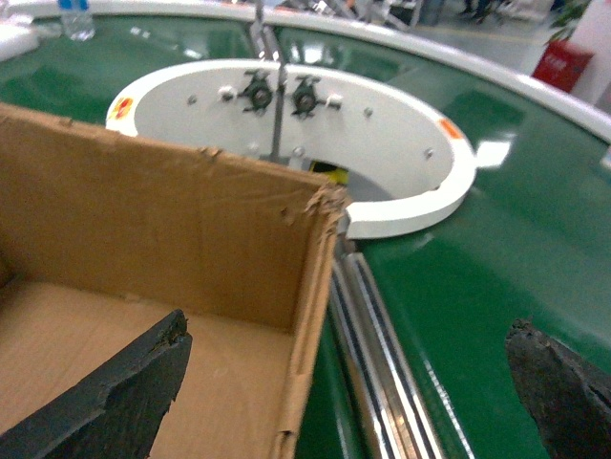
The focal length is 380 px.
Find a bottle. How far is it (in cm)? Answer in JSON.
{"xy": [77, 17], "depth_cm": 91.7}
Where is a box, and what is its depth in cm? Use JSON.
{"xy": [144, 220], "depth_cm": 31.1}
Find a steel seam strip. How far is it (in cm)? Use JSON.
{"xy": [382, 363], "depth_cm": 39.7}
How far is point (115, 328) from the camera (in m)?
0.365
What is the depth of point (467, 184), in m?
0.627
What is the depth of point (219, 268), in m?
0.338
